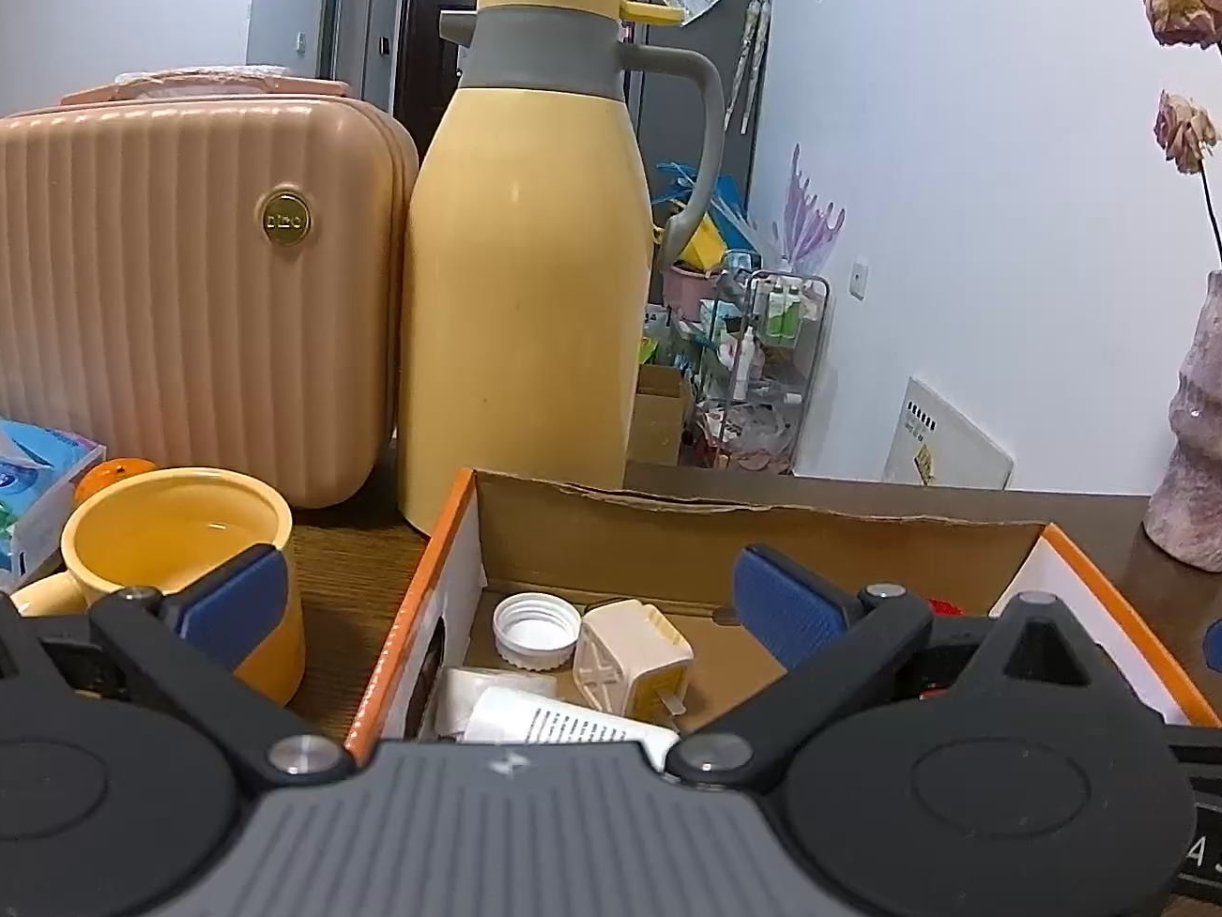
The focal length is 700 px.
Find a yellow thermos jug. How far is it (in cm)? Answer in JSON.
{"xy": [527, 227], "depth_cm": 33.2}
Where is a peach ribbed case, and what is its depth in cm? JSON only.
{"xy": [127, 304], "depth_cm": 34.2}
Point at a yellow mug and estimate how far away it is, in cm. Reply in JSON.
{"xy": [163, 528], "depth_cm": 27.8}
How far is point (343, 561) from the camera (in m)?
0.36
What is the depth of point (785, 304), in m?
1.77
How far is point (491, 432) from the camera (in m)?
0.36
